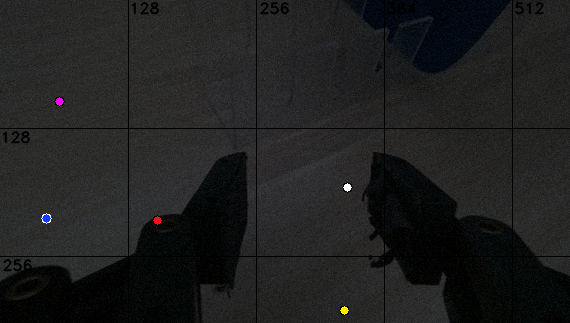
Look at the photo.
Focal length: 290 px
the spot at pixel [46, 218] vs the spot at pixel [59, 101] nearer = the spot at pixel [46, 218]
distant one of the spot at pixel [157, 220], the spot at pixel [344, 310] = the spot at pixel [344, 310]
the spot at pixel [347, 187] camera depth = 19 centimetres
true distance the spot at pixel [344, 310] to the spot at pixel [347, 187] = 7 centimetres
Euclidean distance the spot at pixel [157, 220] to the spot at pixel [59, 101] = 20 centimetres
